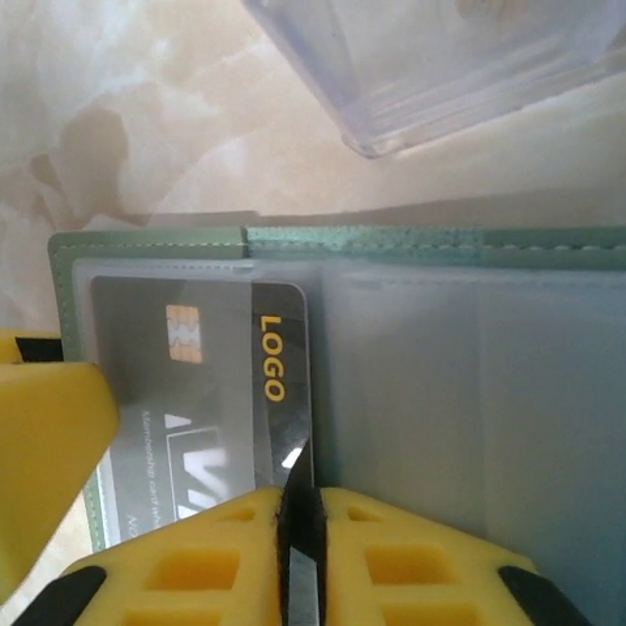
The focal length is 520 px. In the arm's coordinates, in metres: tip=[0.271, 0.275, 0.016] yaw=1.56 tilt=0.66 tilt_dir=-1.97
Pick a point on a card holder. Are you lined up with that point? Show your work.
Card holder: pixel (145, 244)
Going straight down, the gripper lands at: (304, 512)
Offset right in the image ≈ -0.037 m
Offset up in the image ≈ 0.048 m
Image right, in the arm's axes = (cos(yaw), sin(yaw)) = (cos(1.56), sin(1.56)) = (0.011, 1.000)
Image up, in the arm's axes = (-sin(yaw), cos(yaw)) = (-1.000, 0.011)
Move = offset right × image right + offset up × image up = -0.037 × (0.011, 1.000) + 0.048 × (-1.000, 0.011) = (-0.048, -0.036) m
Goal = tip + move = (0.271, 0.275) + (-0.048, -0.036) = (0.223, 0.239) m
Length of the move = √((-0.048)² + (-0.036)²) = 0.060 m
Lined up (within 0.02 m)? 0.060 ≥ 0.02, so no
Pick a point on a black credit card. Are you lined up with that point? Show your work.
Black credit card: pixel (210, 391)
Going straight down, the gripper lands at: (304, 512)
Offset right in the image ≈ -0.019 m
Offset up in the image ≈ 0.020 m
Image right, in the arm's axes = (cos(yaw), sin(yaw)) = (cos(1.56), sin(1.56)) = (0.011, 1.000)
Image up, in the arm's axes = (-sin(yaw), cos(yaw)) = (-1.000, 0.011)
Move = offset right × image right + offset up × image up = -0.019 × (0.011, 1.000) + 0.020 × (-1.000, 0.011) = (-0.020, -0.019) m
Goal = tip + move = (0.271, 0.275) + (-0.020, -0.019) = (0.251, 0.256) m
Length of the move = √((-0.020)² + (-0.019)²) = 0.028 m
Lined up (within 0.02 m)? 0.028 ≥ 0.02, so no
